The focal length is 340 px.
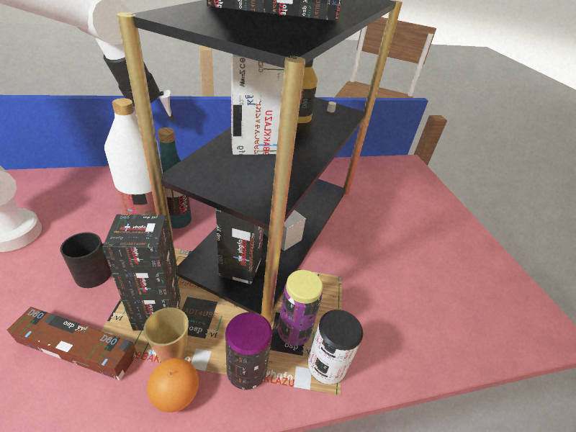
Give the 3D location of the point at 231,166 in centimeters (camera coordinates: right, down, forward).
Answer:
(-9.6, -8.4, 58.3)

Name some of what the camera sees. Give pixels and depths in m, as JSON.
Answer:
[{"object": "can", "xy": [248, 350], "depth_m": 0.464}, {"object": "box", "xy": [255, 106], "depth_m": 0.559}, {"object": "jar", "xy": [299, 307], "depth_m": 0.523}]

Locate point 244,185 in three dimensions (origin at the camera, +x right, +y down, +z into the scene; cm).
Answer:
(-6.9, -4.9, 54.8)

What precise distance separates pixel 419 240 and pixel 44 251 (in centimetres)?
83.5

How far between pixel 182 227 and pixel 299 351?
389 mm

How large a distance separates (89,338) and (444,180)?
230.9 cm

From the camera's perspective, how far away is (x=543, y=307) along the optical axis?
730 mm

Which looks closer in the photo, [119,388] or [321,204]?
[119,388]

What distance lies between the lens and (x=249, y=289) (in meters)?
0.672

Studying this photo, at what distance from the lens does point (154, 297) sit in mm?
538

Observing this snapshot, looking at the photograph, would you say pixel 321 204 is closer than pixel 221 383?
No

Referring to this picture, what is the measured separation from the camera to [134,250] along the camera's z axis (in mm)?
466

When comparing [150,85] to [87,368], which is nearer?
[87,368]

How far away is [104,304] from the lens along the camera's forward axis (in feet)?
2.065

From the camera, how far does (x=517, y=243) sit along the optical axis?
192.3 centimetres

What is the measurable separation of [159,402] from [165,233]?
0.234m

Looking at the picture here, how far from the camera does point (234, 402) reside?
1.730 ft

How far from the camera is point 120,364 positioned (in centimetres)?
52.1
